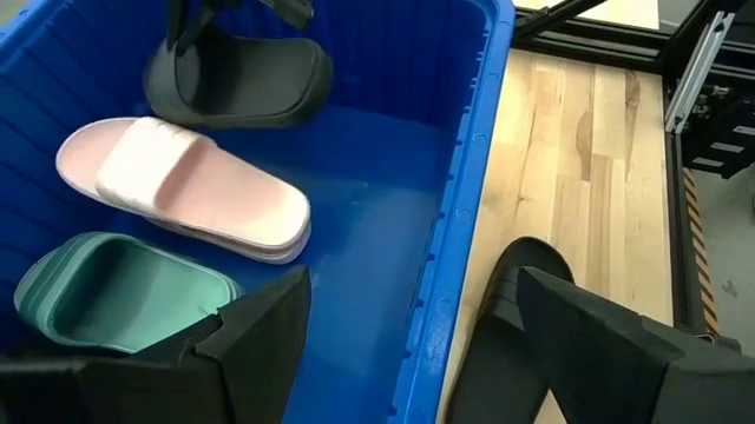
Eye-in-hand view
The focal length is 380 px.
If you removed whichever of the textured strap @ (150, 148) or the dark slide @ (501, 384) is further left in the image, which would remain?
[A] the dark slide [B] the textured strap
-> [A] the dark slide
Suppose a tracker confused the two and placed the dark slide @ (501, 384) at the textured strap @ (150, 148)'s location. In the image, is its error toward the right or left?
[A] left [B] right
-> [A] left
